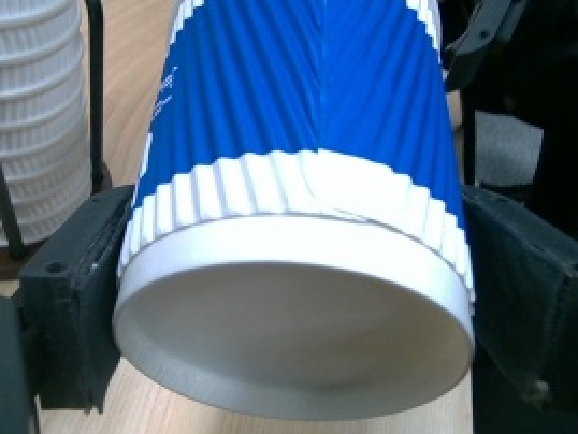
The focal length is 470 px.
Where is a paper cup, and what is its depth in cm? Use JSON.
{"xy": [291, 314], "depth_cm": 6.7}
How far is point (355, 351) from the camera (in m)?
0.074
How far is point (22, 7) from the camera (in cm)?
15.8
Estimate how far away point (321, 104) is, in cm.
6.9
